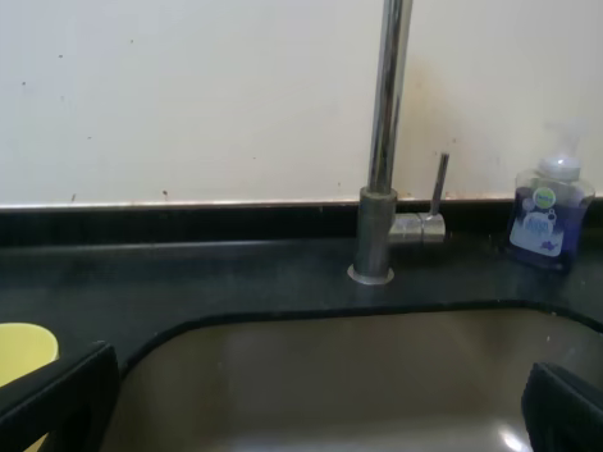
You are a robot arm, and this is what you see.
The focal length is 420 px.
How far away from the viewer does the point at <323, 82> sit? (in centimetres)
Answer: about 45.6 cm
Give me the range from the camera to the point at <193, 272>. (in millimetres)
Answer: about 450 mm
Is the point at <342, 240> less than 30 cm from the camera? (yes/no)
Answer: no
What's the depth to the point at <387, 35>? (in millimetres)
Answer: about 350 mm
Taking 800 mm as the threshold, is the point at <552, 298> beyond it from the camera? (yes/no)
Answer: no
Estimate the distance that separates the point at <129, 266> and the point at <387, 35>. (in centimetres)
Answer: about 34.7 cm
